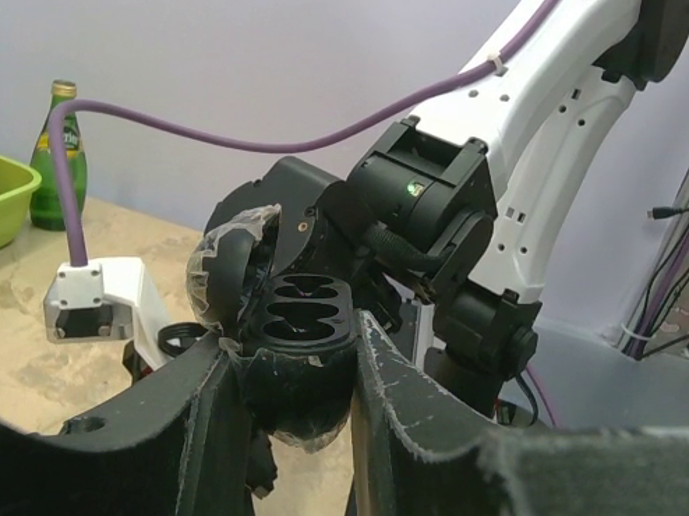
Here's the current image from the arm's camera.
The camera sees point (16,382) at a depth of 441 mm.
The camera is separated from point (135,62) by 781 mm.
Of point (9,103) and point (39,151), the camera is farther from point (9,103).
Point (39,151) lies at a distance from point (155,96) of about 204 mm.
Along the camera's viewing axis, point (155,96) is 793 mm out.
The distance between the lens and point (679,352) is 788 mm.
